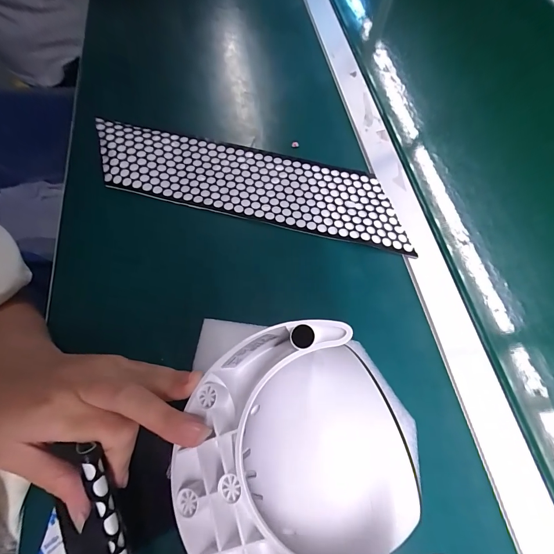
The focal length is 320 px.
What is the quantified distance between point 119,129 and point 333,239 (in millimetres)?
279

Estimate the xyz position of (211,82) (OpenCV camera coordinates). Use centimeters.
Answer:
(-9.6, -28.5, 47.3)

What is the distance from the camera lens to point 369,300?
31.3 centimetres

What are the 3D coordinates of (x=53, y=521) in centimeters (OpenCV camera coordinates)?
(-15.8, 17.3, 22.8)

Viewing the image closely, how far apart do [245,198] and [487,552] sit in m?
0.365

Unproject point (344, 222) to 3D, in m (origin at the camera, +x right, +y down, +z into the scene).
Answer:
(0.073, -0.059, 0.348)

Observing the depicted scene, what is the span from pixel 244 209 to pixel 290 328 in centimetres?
22.6

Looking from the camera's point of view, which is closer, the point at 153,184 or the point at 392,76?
the point at 153,184

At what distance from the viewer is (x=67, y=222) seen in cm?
35.6

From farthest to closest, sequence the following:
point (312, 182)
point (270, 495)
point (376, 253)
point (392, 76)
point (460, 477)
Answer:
point (392, 76), point (312, 182), point (376, 253), point (460, 477), point (270, 495)

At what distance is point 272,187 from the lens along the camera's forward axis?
14.33 inches

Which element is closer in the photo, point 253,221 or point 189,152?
point 253,221

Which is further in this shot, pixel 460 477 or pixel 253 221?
pixel 253 221

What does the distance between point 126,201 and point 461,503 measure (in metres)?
0.415

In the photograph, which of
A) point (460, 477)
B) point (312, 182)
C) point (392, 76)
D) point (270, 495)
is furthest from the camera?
point (392, 76)

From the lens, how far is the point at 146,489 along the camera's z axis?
22.6 centimetres

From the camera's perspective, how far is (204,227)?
35.1 centimetres

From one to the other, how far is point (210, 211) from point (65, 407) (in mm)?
231

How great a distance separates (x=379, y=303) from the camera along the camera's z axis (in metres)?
0.311

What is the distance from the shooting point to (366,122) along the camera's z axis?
1.394 feet

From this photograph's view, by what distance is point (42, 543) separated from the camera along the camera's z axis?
22.2 centimetres

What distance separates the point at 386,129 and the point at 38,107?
70.2 centimetres

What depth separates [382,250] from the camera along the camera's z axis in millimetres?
337
